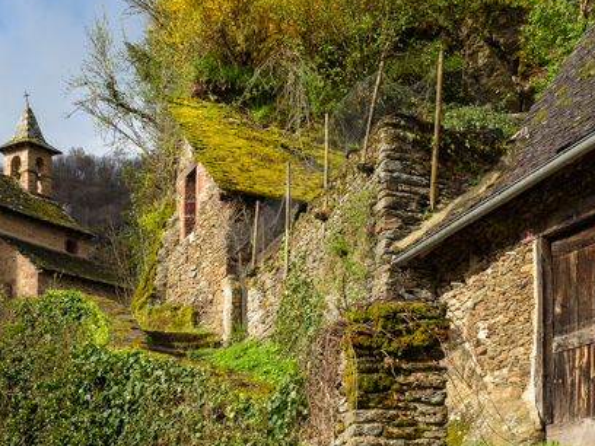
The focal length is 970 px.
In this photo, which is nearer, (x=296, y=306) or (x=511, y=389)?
(x=511, y=389)

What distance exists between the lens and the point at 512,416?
1035 cm

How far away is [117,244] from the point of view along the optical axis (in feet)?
103

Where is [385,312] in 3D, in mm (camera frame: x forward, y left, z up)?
(6755, -613, -625)

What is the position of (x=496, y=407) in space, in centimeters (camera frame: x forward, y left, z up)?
(1068, -221, -206)

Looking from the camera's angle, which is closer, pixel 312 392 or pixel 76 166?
pixel 312 392

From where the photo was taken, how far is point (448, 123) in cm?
1434

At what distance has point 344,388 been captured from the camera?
6807 mm

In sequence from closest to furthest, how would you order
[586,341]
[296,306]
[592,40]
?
1. [586,341]
2. [592,40]
3. [296,306]

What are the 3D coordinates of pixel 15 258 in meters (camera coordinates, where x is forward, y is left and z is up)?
(31.12, 8.61, -1.10)

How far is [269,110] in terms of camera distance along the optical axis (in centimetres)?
2152

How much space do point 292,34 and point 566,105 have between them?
11.1m

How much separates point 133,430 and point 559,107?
20.3ft

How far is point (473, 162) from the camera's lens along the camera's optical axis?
12.6m

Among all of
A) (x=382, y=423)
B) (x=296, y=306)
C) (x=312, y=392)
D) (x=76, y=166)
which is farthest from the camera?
(x=76, y=166)

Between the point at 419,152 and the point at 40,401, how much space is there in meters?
6.44

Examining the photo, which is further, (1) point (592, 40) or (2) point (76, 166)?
(2) point (76, 166)

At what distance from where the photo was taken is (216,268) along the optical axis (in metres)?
19.0

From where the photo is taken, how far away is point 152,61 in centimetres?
2664

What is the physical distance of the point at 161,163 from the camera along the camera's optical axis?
24772 mm

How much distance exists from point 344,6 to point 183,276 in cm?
666

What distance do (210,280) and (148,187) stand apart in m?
6.73

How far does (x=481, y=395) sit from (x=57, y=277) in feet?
71.8
